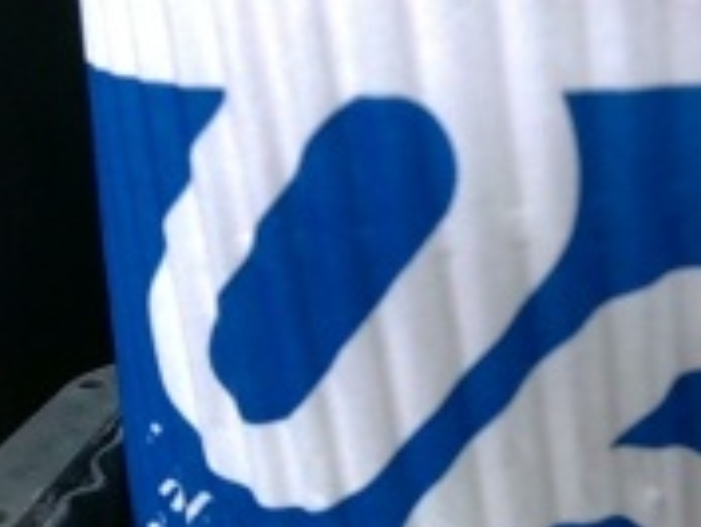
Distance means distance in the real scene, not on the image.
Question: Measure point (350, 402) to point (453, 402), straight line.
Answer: They're about 0.6cm apart.

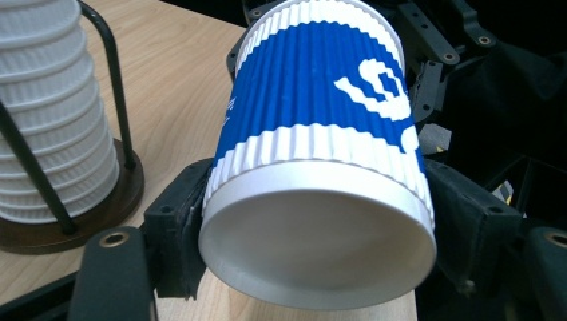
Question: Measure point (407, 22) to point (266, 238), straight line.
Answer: They're about 13.3cm apart.

